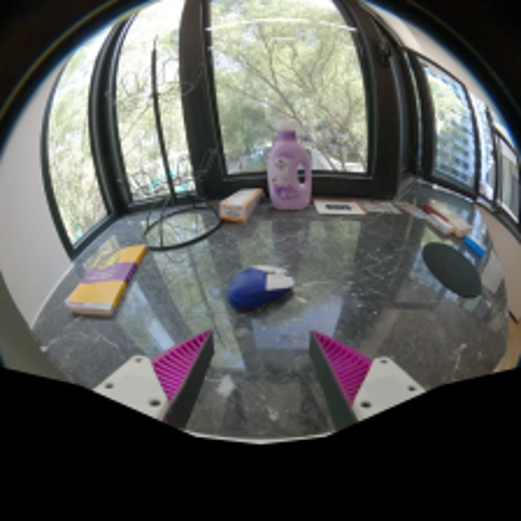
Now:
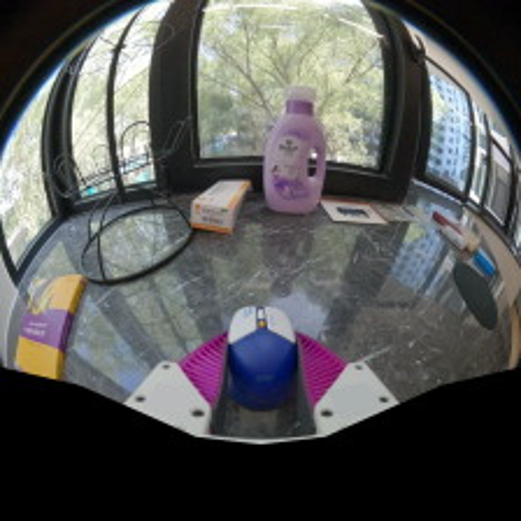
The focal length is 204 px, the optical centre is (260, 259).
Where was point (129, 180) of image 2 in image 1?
[175, 189]
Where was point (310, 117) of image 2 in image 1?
[294, 142]
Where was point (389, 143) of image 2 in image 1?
[371, 147]
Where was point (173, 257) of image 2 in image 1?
[207, 235]
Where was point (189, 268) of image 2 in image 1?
[216, 240]
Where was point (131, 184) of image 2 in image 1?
[179, 193]
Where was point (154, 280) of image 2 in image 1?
[195, 246]
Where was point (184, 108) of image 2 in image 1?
[212, 139]
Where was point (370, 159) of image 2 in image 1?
[359, 165]
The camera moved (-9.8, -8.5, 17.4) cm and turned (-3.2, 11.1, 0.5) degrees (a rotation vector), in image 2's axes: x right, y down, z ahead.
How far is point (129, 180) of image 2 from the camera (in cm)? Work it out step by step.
In image 1: (175, 189)
Lens distortion: too large to triangulate
Depth by eye ≈ 47.7 cm
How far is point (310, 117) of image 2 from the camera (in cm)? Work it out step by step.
In image 1: (294, 142)
Lens distortion: too large to triangulate
Depth by eye ≈ 30.3 cm
